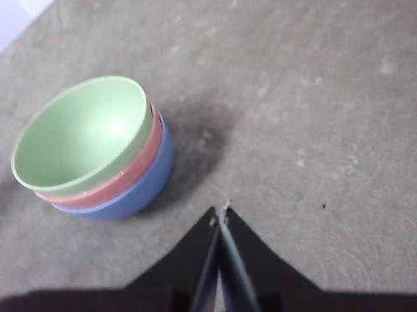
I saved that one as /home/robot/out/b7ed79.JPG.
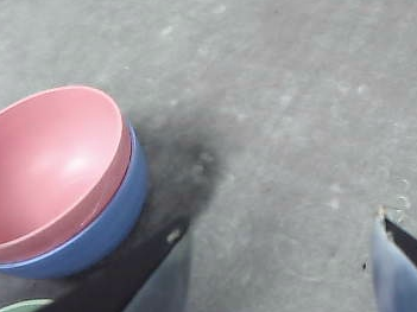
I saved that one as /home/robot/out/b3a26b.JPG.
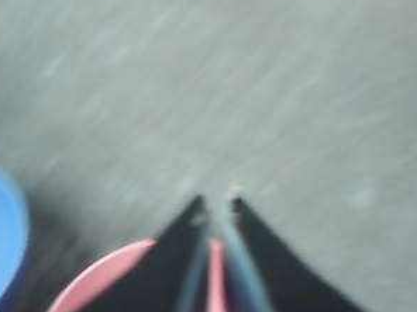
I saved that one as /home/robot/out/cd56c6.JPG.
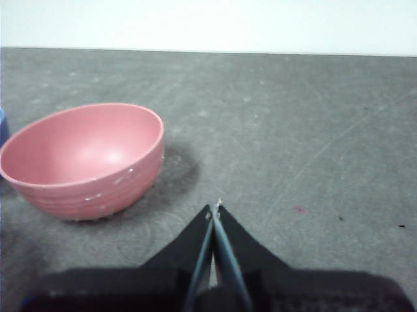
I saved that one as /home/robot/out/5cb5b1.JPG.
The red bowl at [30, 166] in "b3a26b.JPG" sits 48.0 centimetres from the camera.
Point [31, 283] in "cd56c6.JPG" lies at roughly 47.1 centimetres from the camera.
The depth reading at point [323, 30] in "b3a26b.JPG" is 51.8 centimetres.
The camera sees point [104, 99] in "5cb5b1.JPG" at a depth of 53.9 centimetres.
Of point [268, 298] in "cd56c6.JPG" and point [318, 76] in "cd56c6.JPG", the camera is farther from point [318, 76] in "cd56c6.JPG".
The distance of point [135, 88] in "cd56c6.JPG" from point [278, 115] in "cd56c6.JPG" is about 13.6 centimetres.
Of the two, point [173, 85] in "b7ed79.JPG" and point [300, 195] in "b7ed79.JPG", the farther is point [173, 85] in "b7ed79.JPG".
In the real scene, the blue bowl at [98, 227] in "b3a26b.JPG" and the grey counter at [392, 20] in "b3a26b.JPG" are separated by 32.7 centimetres, point to point.
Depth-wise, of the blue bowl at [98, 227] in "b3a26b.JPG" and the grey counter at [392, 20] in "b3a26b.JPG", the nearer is the blue bowl.
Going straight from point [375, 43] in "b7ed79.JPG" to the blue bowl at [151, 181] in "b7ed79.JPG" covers 31.1 centimetres.
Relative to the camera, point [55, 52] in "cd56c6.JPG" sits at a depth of 62.9 centimetres.
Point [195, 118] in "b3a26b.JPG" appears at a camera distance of 50.8 centimetres.
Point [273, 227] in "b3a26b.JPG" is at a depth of 40.6 centimetres.
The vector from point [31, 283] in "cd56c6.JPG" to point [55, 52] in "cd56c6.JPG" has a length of 25.1 centimetres.
